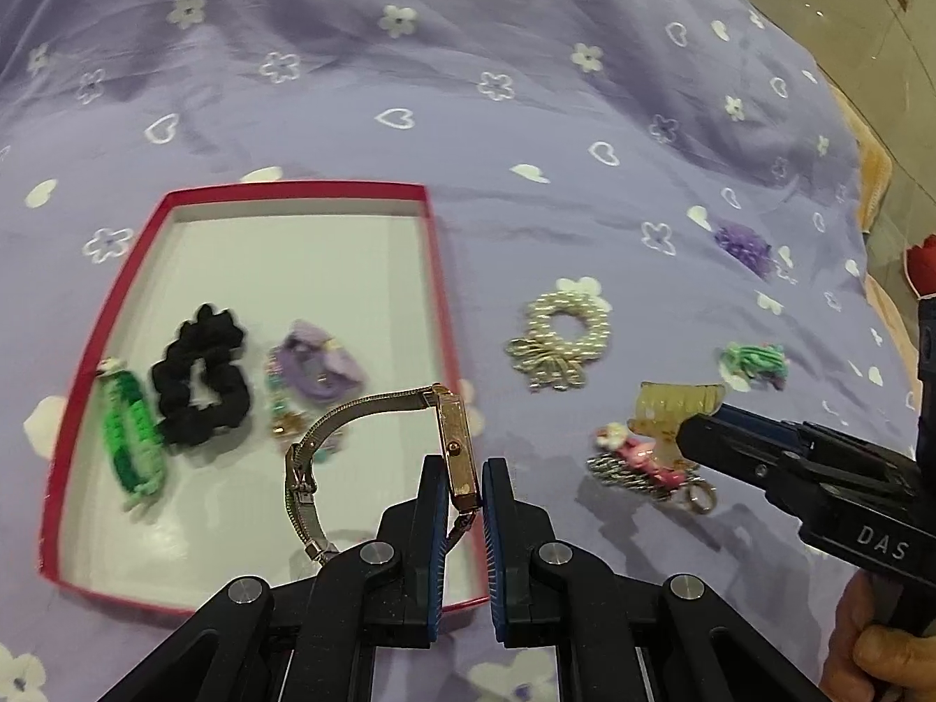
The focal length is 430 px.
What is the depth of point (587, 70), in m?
0.450
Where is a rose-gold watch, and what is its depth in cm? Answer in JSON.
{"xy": [457, 452], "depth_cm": 11.6}
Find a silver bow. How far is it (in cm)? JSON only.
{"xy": [564, 337], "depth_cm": 28.2}
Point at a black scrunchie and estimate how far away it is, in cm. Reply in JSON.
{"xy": [202, 377], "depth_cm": 20.4}
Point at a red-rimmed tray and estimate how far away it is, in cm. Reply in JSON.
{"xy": [437, 302], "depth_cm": 25.4}
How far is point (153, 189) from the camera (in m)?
0.277
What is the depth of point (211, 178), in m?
0.303
